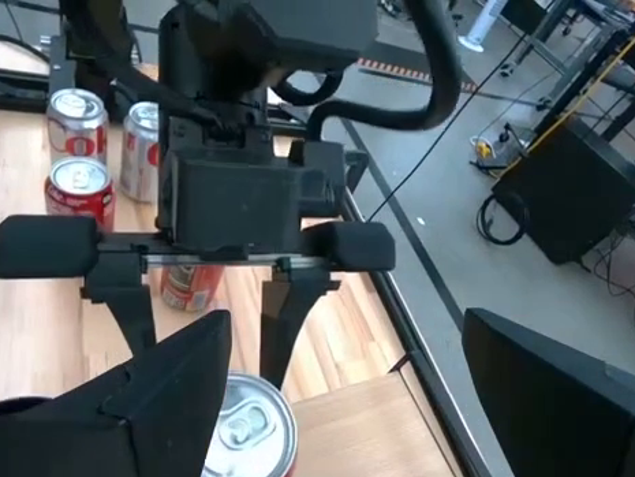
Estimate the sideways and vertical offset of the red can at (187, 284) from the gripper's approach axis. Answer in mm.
145 millimeters to the left, 149 millimeters down
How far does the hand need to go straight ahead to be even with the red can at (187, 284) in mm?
approximately 340 millimeters
